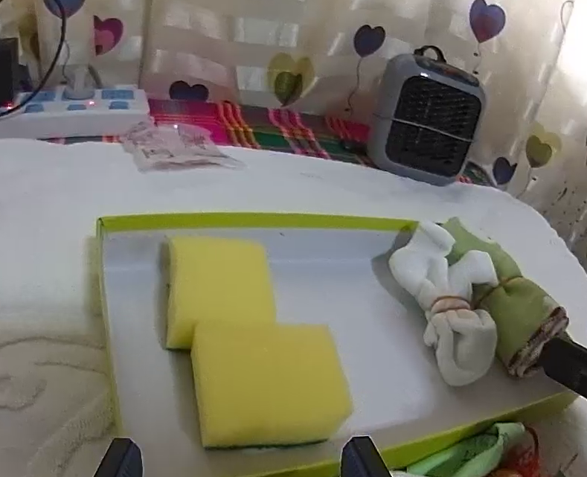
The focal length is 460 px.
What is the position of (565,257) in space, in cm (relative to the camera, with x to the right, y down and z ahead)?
(30.8, 0.7, 45.4)

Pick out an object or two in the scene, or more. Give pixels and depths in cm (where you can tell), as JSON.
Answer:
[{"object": "shallow green-rimmed tray", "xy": [122, 390]}, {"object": "plastic packet", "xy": [174, 152], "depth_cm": 35.3}, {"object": "power strip", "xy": [33, 111], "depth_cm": 37.2}]

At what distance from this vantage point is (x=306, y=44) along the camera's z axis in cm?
51.6

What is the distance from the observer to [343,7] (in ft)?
1.601

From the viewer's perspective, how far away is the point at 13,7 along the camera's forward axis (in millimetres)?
355

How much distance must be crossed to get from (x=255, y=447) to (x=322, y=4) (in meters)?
0.481

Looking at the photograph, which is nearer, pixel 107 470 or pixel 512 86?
pixel 107 470

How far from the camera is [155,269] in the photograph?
9.75 inches

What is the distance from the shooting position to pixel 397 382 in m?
0.229

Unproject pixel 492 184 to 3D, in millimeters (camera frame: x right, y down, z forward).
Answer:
(300, -92, 646)

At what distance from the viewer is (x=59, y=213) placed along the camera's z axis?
271mm

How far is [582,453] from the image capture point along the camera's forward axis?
230 millimetres

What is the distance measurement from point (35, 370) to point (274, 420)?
11.3cm

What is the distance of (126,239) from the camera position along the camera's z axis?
0.234 meters

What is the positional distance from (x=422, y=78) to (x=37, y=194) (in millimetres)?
365

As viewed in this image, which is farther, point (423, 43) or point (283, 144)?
point (423, 43)

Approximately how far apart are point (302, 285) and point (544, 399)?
0.155 m

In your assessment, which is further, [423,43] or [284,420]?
[423,43]
